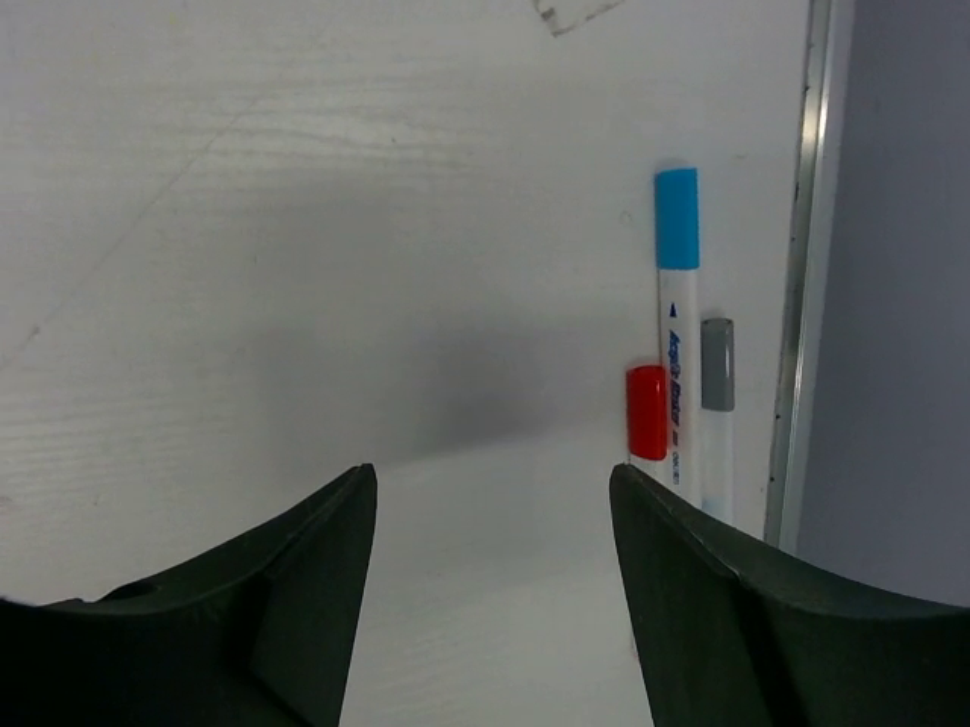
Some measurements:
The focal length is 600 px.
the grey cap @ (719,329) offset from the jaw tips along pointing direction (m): 0.06
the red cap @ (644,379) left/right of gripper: right
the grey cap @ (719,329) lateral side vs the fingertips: right
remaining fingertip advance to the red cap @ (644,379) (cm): 4
